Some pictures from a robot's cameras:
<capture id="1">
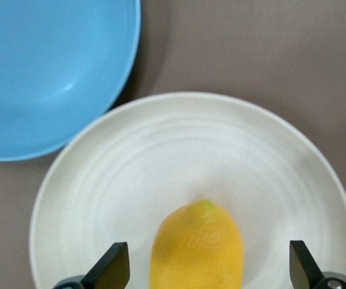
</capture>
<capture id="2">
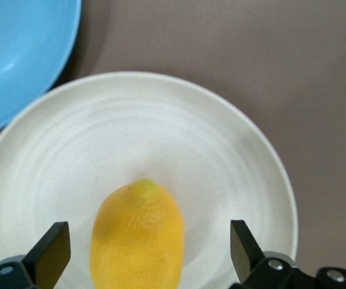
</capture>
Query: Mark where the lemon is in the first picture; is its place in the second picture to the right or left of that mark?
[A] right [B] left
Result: B
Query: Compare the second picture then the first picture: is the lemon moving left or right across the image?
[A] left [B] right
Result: B
